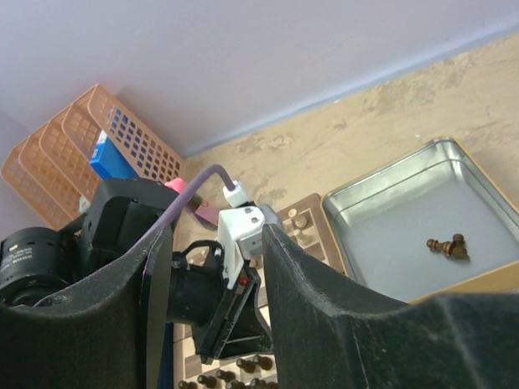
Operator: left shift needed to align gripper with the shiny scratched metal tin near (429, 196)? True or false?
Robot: False.
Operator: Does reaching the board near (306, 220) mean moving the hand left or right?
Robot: Right.
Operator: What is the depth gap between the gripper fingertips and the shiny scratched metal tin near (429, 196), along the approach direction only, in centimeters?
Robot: 20.6 cm.
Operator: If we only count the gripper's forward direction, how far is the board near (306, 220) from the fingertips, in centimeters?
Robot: 22.1 cm.
